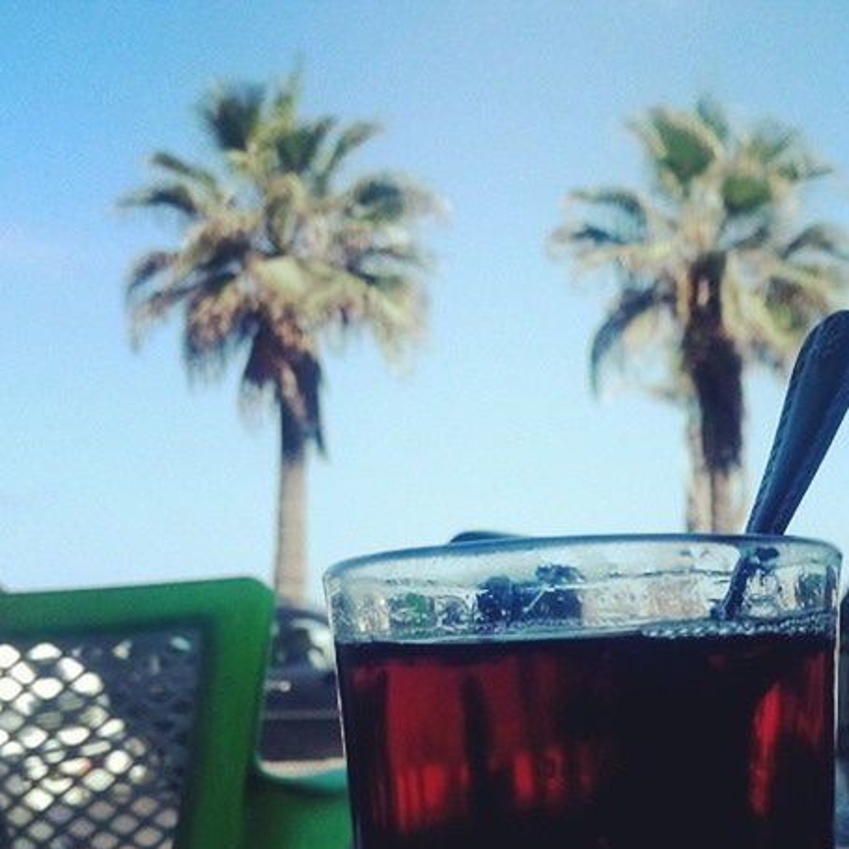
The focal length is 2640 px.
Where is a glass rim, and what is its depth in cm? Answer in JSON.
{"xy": [573, 540], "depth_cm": 39.1}
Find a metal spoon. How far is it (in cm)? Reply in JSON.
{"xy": [807, 428], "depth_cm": 43.2}
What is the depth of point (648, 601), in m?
0.398
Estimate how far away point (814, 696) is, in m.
0.418
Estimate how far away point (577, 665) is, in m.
0.398
